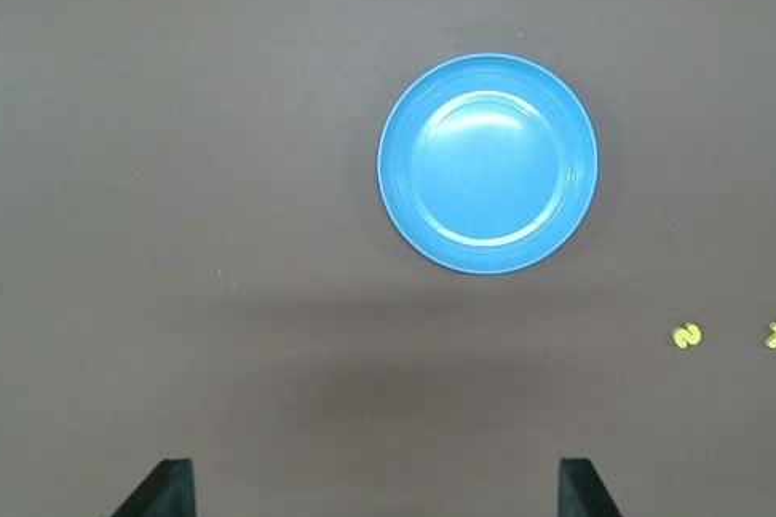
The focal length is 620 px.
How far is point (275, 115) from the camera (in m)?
0.573
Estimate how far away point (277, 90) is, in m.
0.570
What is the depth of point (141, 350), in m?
0.601
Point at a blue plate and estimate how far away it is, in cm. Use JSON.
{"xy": [487, 142], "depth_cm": 56.9}
